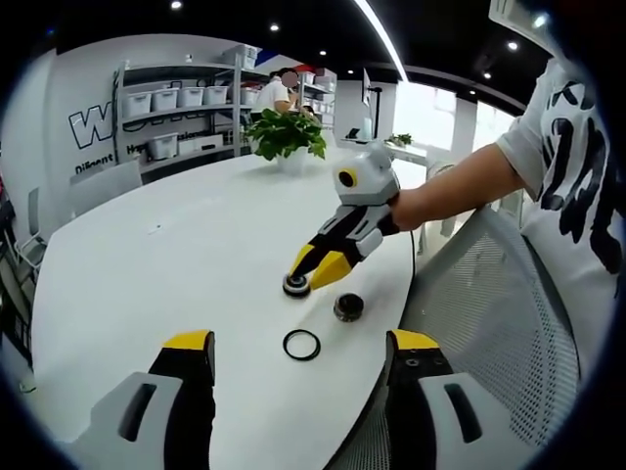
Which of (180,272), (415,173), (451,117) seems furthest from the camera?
(451,117)

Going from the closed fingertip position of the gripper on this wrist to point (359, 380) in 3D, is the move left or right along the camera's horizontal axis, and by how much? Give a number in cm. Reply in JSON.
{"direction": "right", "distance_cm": 5.6}

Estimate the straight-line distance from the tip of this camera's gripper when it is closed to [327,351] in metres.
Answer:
0.143

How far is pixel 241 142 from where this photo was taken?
2.384m

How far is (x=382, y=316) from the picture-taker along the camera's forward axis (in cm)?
27.8

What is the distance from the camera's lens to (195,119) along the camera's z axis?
7.242 feet

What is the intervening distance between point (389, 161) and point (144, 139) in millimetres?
2787

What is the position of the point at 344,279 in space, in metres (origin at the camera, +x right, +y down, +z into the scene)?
(0.061, 0.069, 0.345)

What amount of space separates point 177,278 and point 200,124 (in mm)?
2909

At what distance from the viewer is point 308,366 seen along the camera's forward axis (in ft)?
0.694

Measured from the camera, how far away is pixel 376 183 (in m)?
0.232

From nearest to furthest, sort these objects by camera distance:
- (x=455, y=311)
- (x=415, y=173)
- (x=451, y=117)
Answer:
(x=455, y=311), (x=415, y=173), (x=451, y=117)

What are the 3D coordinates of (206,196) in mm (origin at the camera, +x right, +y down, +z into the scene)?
(-358, -149, 658)

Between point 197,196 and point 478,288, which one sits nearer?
point 478,288

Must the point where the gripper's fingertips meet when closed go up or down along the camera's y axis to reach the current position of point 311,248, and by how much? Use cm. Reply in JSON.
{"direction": "up", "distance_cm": 4.7}

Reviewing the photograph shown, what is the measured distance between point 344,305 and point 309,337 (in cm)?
6.5

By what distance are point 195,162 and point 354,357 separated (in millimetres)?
2892

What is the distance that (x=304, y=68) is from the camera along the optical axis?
10.758 ft

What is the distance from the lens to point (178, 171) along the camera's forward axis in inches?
86.50

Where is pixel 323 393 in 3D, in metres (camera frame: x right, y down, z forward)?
(0.016, 0.171, 0.183)

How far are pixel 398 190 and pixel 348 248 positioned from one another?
11.2cm

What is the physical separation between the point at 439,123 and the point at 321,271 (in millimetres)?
5611

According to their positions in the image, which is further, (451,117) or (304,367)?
(451,117)

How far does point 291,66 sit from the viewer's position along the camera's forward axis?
3.150m

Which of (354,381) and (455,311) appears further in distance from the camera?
(455,311)

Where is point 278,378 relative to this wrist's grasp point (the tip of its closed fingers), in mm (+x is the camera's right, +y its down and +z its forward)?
(-38, 100, 80)

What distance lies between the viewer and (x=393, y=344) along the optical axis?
9.0 centimetres
